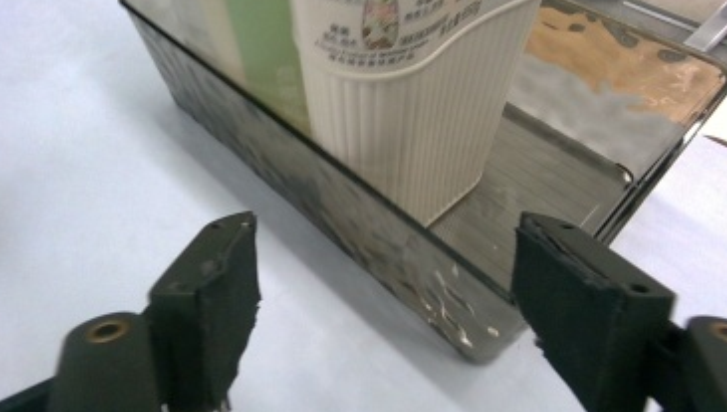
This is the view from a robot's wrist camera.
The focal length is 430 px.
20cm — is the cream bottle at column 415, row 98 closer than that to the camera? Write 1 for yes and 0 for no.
1
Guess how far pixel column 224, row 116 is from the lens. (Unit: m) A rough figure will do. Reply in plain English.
Seen from the camera, pixel column 224, row 116 lies at a depth of 0.23m.
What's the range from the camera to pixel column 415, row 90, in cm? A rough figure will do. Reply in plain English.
The distance from the camera to pixel column 415, row 90 is 14cm.
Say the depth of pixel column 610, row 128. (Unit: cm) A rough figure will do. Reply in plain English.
Pixel column 610, row 128 is at a depth of 24cm.
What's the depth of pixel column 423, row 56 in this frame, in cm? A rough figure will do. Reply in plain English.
The distance from the camera to pixel column 423, row 56 is 14cm.
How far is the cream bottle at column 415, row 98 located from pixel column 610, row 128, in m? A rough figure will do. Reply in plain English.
The 3D distance between the cream bottle at column 415, row 98 and pixel column 610, row 128 comes to 0.15m.
